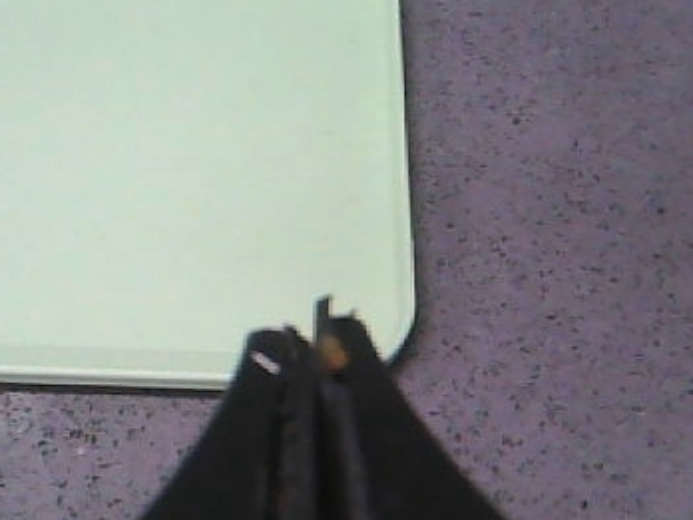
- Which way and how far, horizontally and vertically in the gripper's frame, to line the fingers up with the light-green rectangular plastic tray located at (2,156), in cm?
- 12 cm left and 8 cm down
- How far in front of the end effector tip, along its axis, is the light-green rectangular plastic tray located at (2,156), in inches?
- 11 in
